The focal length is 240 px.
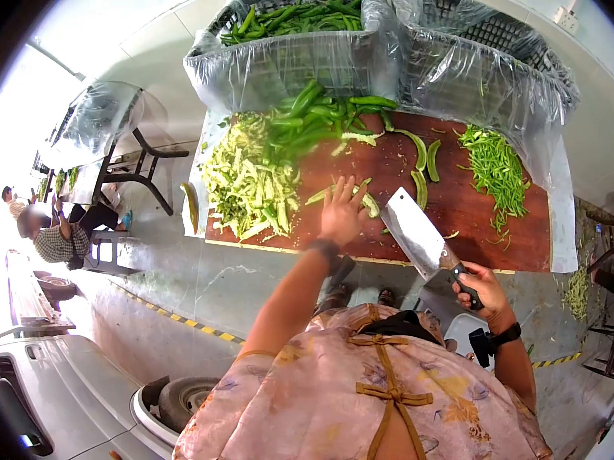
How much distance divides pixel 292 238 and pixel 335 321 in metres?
0.22

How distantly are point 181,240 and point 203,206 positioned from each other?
94.8 centimetres

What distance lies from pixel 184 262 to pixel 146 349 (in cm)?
80.1

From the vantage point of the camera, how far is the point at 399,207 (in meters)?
0.46

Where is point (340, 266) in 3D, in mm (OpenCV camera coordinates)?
(64, 71, 450)

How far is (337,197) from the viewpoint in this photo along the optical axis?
510 mm

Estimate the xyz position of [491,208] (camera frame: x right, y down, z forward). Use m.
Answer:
(0.458, -0.063, 0.458)

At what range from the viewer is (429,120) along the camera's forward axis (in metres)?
0.53

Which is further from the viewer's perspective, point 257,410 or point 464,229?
point 464,229

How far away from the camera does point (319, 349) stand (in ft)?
0.79

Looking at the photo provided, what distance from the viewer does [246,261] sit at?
1.32 meters

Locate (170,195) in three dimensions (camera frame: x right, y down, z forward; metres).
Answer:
(-0.987, -0.259, 1.487)

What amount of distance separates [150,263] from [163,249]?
178 mm

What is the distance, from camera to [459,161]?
493 millimetres

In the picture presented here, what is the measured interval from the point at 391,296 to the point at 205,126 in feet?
3.80

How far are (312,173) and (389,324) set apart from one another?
0.38m

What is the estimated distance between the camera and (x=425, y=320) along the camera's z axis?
15.84 inches

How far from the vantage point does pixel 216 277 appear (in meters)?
1.33

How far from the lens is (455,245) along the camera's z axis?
0.47 metres

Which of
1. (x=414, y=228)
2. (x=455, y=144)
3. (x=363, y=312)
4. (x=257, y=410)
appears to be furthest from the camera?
(x=455, y=144)

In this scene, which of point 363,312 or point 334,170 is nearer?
point 363,312

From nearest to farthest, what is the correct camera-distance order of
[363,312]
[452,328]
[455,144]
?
[363,312] → [455,144] → [452,328]

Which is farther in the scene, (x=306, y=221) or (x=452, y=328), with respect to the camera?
(x=452, y=328)
